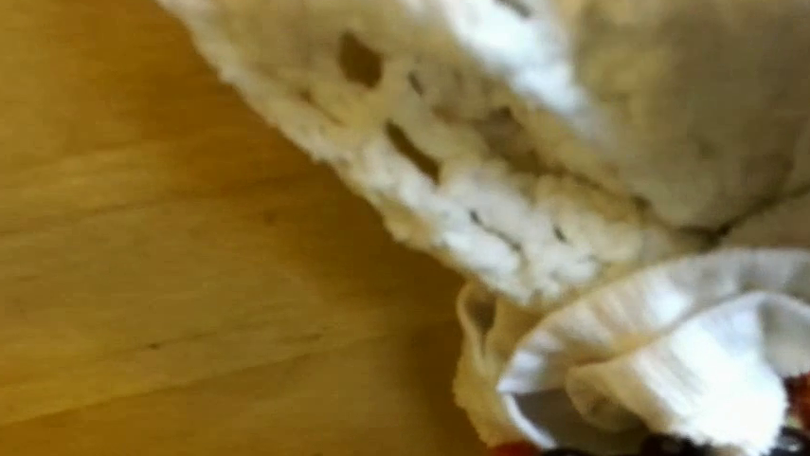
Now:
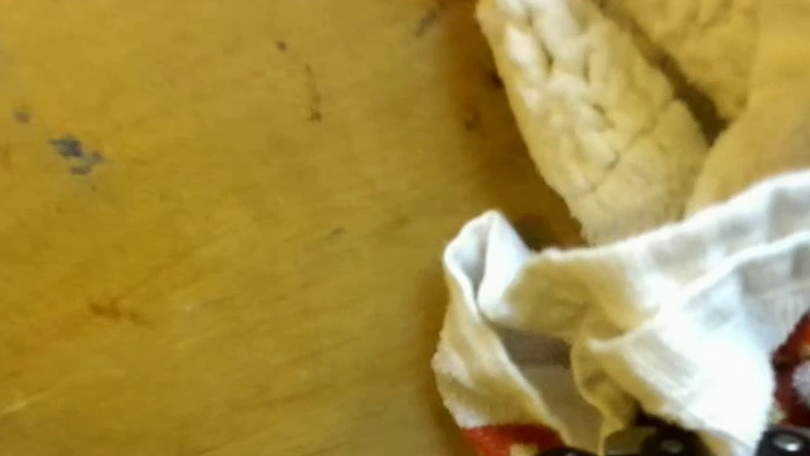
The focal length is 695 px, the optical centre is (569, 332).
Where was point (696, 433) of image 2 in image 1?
moved
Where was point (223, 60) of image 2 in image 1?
out of view
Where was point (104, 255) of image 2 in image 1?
out of view
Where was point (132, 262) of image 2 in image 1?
out of view
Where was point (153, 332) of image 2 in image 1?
out of view
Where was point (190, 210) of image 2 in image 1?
out of view
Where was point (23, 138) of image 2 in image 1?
out of view
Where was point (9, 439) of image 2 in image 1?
out of view
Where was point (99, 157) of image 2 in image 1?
out of view
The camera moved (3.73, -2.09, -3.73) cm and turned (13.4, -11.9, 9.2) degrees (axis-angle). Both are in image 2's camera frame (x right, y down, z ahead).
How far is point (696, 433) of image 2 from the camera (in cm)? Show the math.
In image 1: it moved, so can't triangulate
Depth ≈ 13.2 cm
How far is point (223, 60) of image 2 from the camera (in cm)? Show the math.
In image 1: out of view, so can't triangulate
Depth ≈ 14.5 cm
